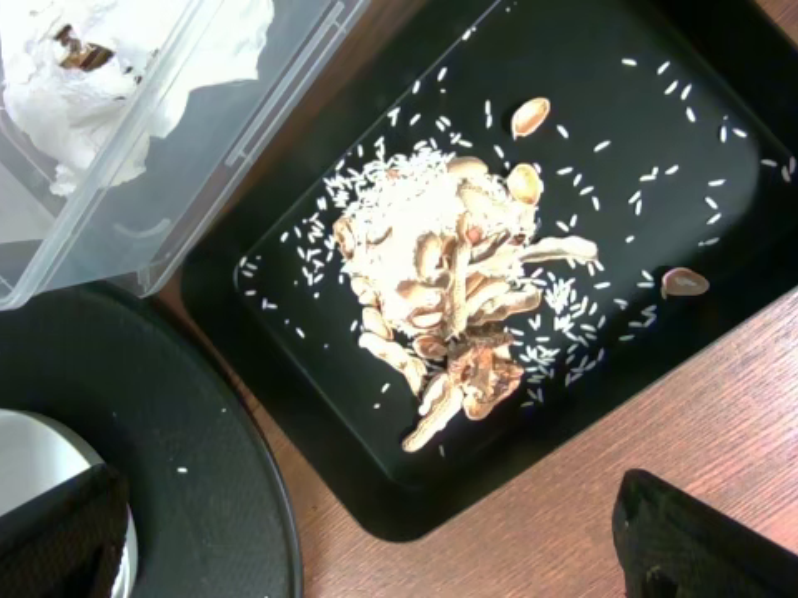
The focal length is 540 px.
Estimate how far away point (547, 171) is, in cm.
26.0
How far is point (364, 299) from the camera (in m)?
0.294
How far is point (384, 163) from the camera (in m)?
0.282
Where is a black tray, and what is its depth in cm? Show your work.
Location: (547, 49)
Endpoints: (251, 388), (781, 32)
Span in the image = √((781 - 251)² + (388 - 32)²) = 638 px
Actual span ≈ 28.6 cm
Distance = focal length · actual span / span in the image = 540 · 28.6 / 638 = 24.2 cm
